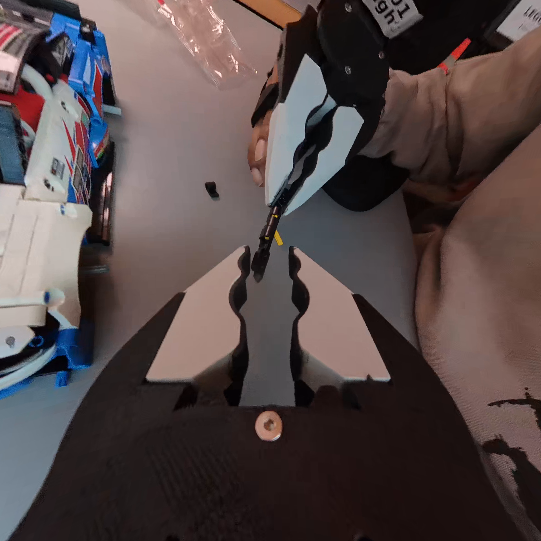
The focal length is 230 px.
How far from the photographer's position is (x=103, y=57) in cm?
18.6

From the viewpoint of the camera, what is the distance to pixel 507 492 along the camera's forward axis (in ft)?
0.56

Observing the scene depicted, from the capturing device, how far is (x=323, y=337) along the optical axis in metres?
0.08

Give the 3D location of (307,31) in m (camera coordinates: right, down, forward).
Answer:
(0.025, -0.160, 0.153)

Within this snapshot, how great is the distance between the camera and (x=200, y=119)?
0.828ft

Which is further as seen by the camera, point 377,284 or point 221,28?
point 221,28

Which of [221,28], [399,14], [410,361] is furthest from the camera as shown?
[221,28]

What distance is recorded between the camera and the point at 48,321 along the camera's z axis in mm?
105

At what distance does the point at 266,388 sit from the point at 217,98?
0.33 meters

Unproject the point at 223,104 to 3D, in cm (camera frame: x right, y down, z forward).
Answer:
(-5.8, -20.4, 27.9)

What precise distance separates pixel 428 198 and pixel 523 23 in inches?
15.86

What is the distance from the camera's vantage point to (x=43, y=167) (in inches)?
4.77

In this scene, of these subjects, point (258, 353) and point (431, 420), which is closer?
point (431, 420)

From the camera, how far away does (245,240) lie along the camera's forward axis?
0.679 feet

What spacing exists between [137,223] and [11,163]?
71 mm

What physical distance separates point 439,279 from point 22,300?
0.33 meters

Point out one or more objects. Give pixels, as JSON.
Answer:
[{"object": "crinkly clear plastic bag", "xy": [204, 37]}]

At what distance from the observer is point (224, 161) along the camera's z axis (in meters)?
0.24
